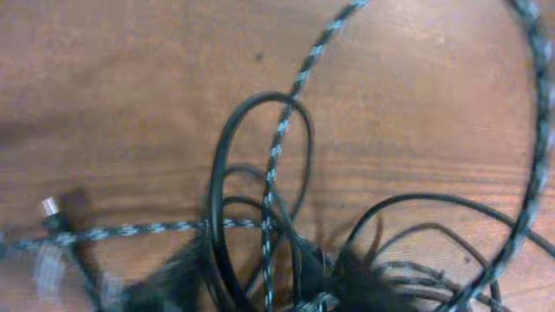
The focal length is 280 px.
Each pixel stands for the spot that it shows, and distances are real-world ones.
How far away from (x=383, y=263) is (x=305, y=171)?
0.259 feet

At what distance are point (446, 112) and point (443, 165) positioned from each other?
5.8cm

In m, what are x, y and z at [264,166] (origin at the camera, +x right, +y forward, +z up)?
(-0.008, 0.176, -0.006)

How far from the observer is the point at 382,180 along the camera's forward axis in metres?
0.206

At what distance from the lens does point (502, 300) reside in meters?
0.209

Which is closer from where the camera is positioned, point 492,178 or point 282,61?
point 282,61

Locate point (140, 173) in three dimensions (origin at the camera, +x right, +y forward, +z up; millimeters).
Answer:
(-73, 148, -9)

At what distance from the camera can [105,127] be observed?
0.150 m

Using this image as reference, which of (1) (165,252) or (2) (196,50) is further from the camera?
(2) (196,50)

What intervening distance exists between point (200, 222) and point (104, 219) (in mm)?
46

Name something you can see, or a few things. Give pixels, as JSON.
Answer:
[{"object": "speckled cable", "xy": [299, 82]}]

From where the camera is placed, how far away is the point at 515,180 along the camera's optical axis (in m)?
0.264

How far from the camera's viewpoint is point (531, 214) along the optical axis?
25.6 centimetres

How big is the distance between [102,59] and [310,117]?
0.134 meters

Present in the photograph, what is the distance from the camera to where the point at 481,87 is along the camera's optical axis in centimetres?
29.7

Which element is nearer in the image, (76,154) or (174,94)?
(76,154)

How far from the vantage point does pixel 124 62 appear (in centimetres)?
16.5

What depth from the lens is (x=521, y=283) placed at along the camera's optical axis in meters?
0.222
